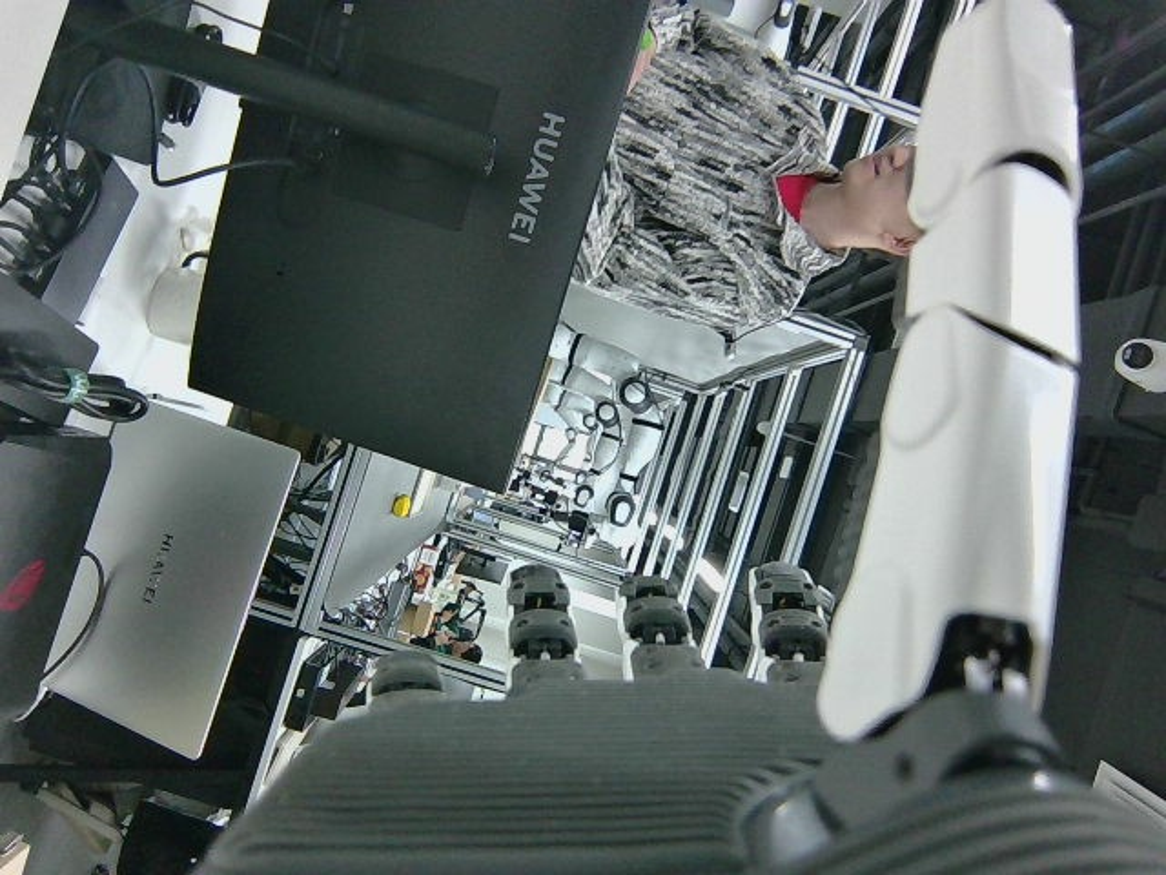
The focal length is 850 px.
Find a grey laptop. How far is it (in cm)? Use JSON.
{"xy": [195, 491], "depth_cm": 84.6}
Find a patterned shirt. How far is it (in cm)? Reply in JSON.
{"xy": [695, 241], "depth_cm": 135.6}
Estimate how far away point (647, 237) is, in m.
1.343
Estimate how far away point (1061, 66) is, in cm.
10.6
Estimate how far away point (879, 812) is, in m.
0.080
